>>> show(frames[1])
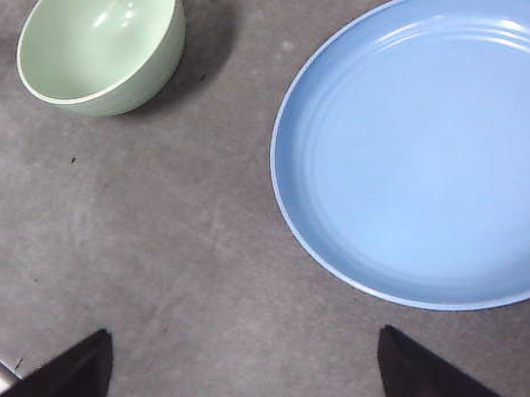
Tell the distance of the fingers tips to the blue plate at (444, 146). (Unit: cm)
24 cm
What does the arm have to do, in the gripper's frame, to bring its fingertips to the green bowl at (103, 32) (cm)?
Left by 12 cm, up by 6 cm, forward by 37 cm
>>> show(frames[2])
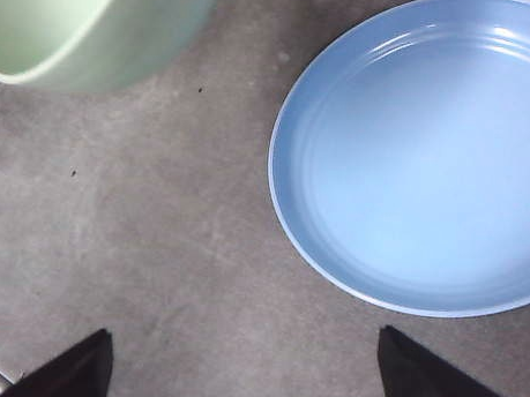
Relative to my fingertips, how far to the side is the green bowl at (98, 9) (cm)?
Left by 5 cm
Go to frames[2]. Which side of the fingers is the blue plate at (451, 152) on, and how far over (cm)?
Right by 12 cm
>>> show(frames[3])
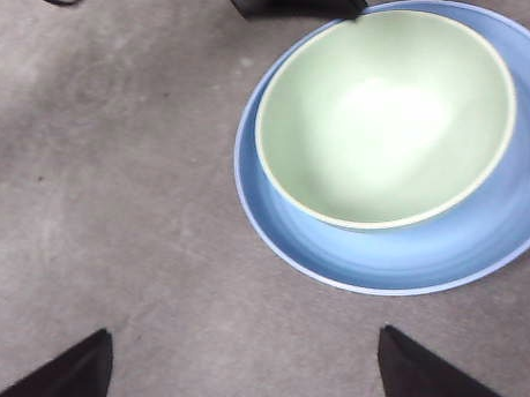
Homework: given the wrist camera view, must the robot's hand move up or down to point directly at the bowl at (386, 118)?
Up
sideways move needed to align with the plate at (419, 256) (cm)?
Right by 10 cm
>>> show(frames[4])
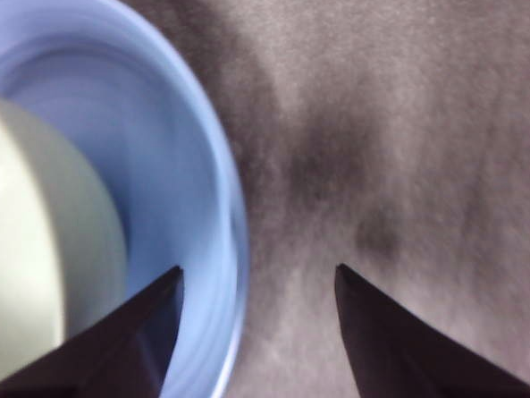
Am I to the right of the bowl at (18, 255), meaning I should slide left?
Yep
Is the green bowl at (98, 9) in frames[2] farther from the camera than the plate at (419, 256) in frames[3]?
Nope
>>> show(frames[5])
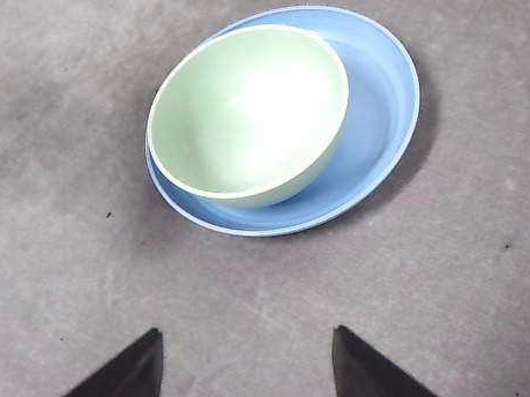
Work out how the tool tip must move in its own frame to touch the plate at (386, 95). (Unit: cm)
Right by 10 cm, up by 2 cm, forward by 28 cm
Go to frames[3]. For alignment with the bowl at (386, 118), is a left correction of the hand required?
Nope
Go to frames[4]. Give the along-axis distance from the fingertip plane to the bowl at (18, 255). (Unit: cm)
2 cm
